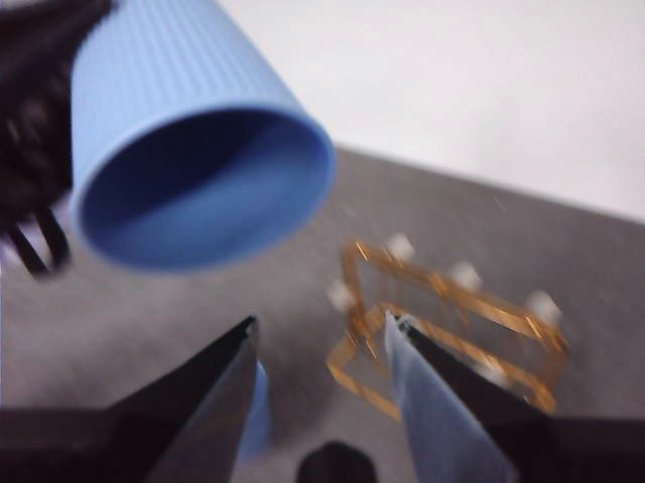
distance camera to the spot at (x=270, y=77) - 140 millimetres.
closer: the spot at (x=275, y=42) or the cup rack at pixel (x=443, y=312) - The cup rack at pixel (x=443, y=312).
